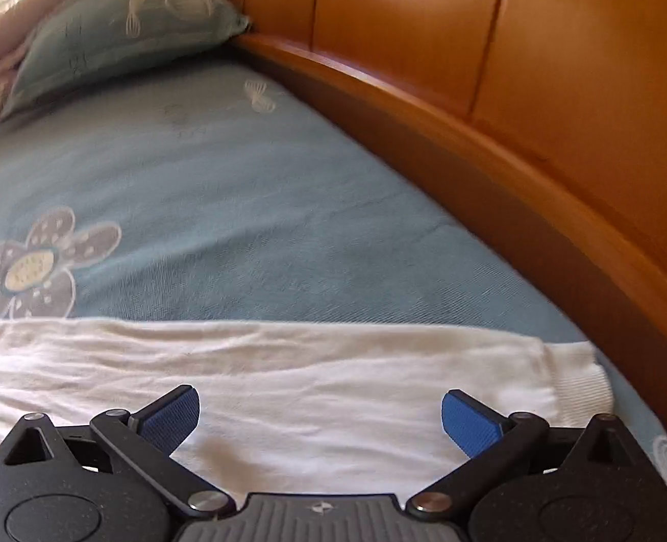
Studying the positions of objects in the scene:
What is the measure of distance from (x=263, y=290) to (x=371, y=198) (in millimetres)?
122

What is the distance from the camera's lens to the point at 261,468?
131 mm

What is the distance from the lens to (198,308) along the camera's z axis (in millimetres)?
191

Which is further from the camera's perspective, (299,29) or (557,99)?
(299,29)

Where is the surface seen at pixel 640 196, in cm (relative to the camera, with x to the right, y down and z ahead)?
(17.0, -4.6, 15.8)

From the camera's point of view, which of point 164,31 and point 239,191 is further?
point 164,31

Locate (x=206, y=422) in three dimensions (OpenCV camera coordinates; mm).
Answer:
(-53, 62, 143)

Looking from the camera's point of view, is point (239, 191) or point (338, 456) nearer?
point (338, 456)

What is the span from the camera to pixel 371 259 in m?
0.23

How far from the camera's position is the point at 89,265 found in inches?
8.50

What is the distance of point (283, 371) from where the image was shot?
16.6 cm

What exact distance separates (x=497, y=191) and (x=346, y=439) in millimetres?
187

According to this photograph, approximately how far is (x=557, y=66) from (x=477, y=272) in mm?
146

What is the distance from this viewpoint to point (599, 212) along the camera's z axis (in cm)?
17.7

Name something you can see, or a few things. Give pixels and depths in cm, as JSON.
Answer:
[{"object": "sleeve", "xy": [258, 392], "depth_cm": 15.6}, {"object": "cuff", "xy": [574, 382], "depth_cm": 16.4}, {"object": "teal pillow", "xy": [130, 24], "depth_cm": 46.0}]

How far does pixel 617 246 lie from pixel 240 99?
0.44 metres

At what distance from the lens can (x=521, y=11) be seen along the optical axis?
18.6cm

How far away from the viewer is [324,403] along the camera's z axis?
0.15m
